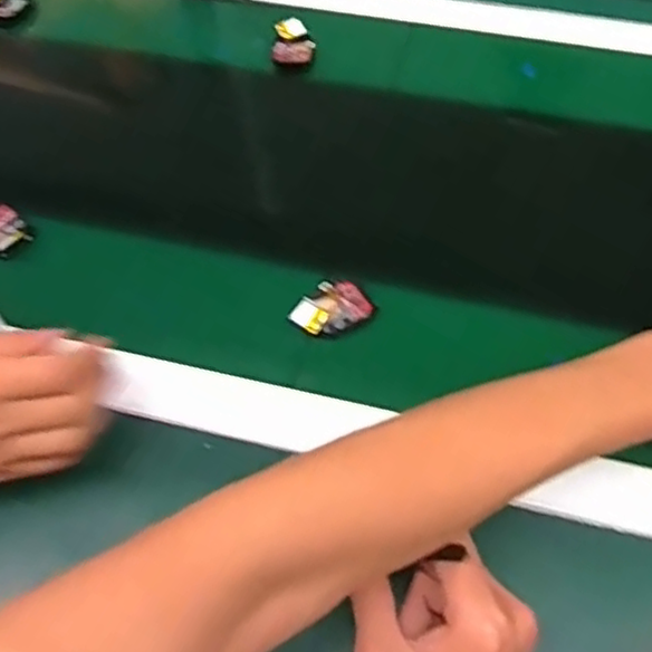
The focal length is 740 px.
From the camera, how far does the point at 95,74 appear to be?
57.12 inches

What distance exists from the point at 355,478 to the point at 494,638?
0.353 feet

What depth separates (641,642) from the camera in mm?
425

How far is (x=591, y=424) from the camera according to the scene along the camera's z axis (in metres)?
0.35

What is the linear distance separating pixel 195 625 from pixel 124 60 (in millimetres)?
1403

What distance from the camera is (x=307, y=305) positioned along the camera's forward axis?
1.734 ft

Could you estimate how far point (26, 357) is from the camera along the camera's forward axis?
436 mm

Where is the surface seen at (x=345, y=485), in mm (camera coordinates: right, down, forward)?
(9, 61, 304)

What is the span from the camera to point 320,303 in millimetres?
535

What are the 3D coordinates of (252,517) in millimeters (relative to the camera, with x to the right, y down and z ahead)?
(-26, 70, 294)

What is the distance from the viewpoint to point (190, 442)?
501 mm

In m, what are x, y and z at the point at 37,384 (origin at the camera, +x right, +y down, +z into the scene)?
(-0.160, 0.030, 0.436)

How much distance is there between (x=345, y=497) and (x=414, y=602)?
0.14 meters

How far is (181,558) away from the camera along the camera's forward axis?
281 millimetres

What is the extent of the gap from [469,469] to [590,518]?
165 millimetres

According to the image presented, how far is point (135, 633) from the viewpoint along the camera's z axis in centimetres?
25.9
